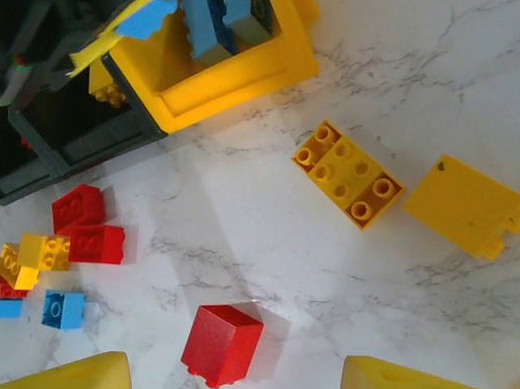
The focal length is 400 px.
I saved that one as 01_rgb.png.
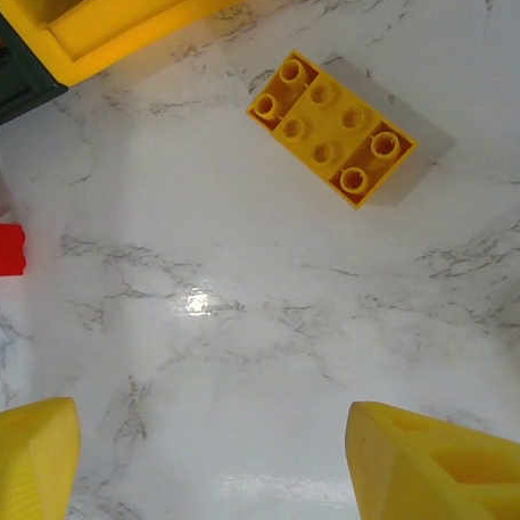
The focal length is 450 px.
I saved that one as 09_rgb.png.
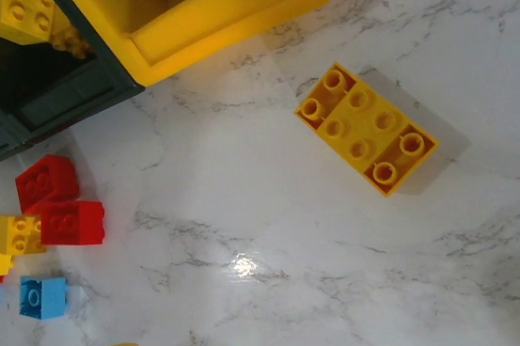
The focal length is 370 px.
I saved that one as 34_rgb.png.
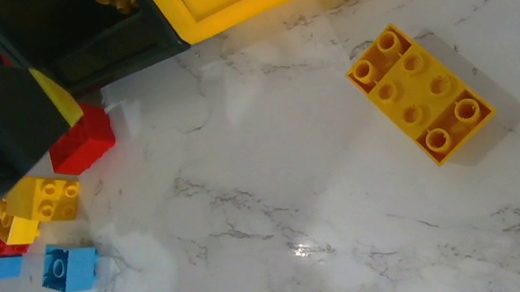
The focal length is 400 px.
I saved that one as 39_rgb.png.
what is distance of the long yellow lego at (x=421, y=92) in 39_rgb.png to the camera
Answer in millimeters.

171

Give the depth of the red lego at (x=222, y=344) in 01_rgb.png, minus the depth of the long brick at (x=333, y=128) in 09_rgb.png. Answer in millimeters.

66

